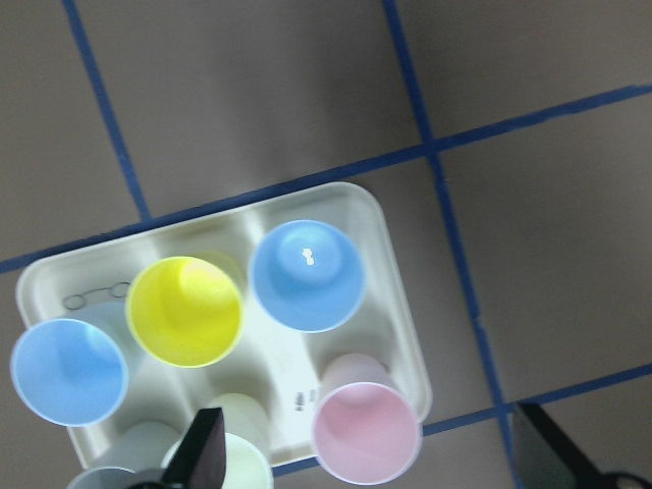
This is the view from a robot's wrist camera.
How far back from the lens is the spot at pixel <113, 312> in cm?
35.2
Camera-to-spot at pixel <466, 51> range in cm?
37.3
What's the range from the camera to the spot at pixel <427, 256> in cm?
39.7
